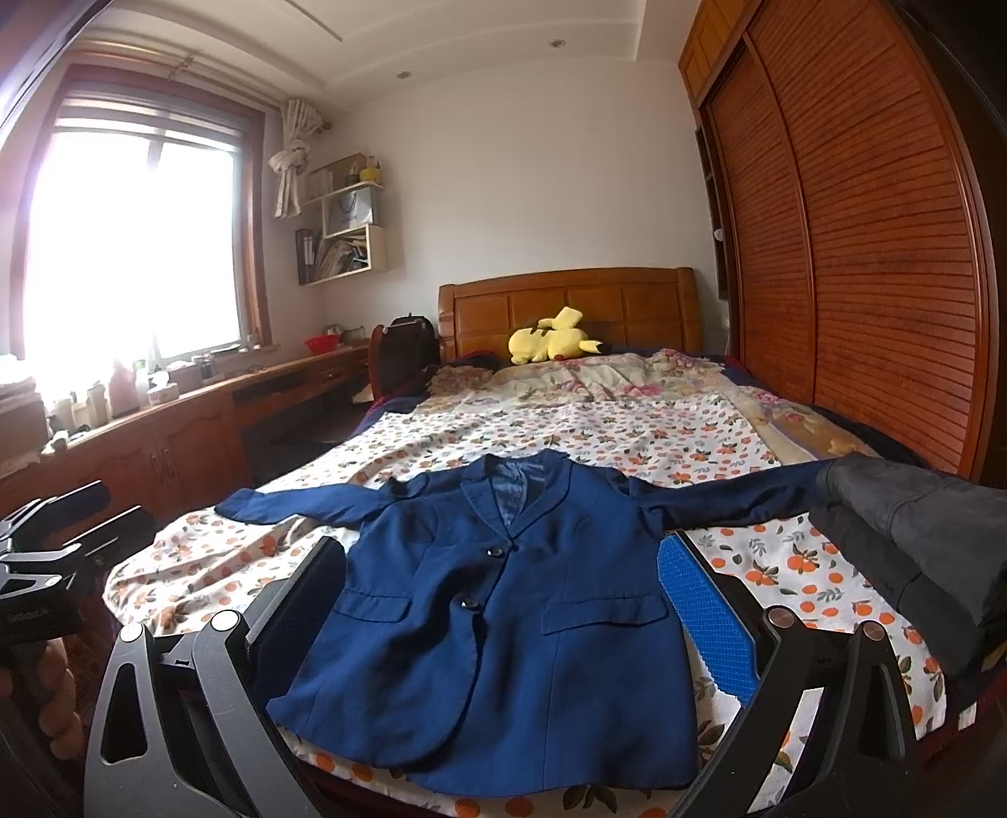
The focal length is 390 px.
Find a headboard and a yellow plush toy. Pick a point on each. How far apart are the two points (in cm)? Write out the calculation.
Headboard: pixel (645, 308), depth ≈ 195.7 cm
Yellow plush toy: pixel (557, 339), depth ≈ 189.8 cm
Gap across the image ≈ 55.1 cm
Depth gap = 195.7 − 189.8 = 5.9 cm
Total distance = √(gap across the image² + depth gap²) = √(55.1² + 5.9²) = 55.4 cm
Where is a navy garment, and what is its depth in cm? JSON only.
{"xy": [498, 645], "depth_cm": 34.1}
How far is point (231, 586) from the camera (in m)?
0.443
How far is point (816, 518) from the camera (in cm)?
41.4
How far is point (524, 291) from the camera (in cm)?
209.2
